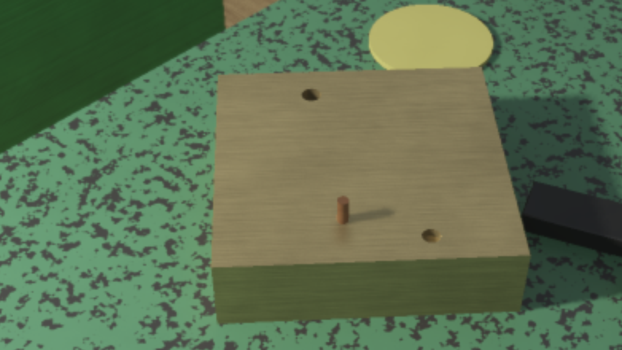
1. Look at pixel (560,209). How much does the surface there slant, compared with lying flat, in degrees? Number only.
0
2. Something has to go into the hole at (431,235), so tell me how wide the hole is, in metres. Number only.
0.01
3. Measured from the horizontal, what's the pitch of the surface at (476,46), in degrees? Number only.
0
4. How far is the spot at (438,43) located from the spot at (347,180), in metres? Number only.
0.20
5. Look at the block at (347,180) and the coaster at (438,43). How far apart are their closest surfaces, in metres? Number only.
0.04
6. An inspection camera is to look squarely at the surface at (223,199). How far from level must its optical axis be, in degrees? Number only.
90
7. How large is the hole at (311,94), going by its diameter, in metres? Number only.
0.01
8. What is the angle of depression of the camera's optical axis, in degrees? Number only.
43
